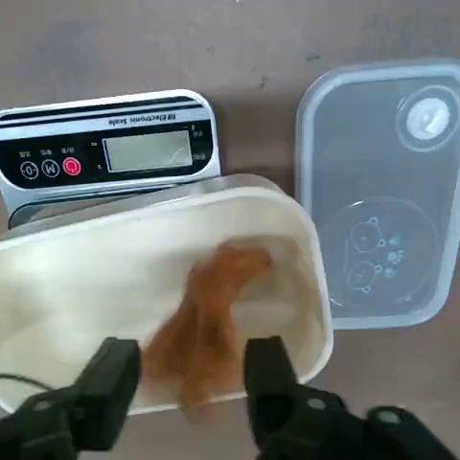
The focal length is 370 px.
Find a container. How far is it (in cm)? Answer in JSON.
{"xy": [388, 131], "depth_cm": 23.8}
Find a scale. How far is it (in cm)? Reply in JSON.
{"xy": [64, 157], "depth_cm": 23.5}
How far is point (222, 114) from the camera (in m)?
0.239
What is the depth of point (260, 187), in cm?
16.3
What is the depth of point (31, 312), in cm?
24.7
